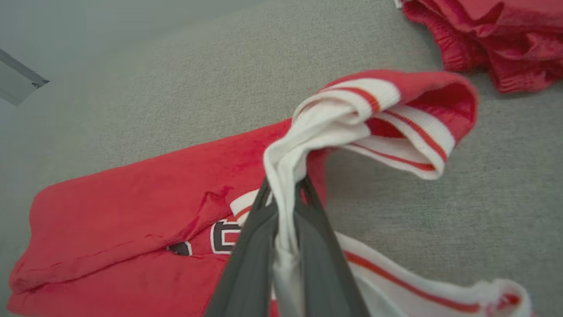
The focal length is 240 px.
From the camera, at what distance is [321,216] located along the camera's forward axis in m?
0.08

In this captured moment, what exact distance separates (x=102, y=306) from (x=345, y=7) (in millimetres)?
363

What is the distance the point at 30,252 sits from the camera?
22.9cm

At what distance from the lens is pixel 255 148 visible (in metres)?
0.20

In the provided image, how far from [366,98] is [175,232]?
17.0cm

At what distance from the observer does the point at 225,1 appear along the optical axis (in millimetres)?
612

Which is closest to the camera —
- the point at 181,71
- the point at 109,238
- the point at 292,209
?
the point at 292,209

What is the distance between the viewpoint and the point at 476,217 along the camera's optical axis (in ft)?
0.47

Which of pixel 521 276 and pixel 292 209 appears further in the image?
pixel 521 276

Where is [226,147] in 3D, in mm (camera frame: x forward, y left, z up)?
(214, 48, 10)

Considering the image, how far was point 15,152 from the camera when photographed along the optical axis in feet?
1.23

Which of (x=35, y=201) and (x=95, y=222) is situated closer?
(x=95, y=222)

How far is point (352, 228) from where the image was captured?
0.16 m

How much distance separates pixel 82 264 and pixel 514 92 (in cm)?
36.1

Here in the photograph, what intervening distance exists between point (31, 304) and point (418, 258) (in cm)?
34.1

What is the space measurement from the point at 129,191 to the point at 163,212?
4.9cm

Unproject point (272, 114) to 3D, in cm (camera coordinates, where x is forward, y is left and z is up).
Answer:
(22.1, 0.8, 4.0)

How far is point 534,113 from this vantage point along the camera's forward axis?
0.514 ft

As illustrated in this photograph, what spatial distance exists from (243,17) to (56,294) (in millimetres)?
374

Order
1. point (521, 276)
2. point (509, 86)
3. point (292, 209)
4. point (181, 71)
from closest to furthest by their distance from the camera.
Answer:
1. point (292, 209)
2. point (521, 276)
3. point (509, 86)
4. point (181, 71)

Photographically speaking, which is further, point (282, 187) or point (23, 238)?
point (23, 238)

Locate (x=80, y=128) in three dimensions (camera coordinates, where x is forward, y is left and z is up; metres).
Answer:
(0.325, 0.278, 0.041)

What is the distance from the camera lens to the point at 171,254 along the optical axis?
0.601ft
